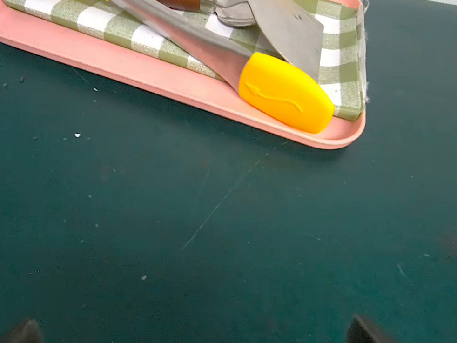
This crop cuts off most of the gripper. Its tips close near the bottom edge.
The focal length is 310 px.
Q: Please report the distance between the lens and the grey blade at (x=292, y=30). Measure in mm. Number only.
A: 261
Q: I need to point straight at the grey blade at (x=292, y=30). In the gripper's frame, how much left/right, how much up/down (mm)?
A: right: 82; up: 63
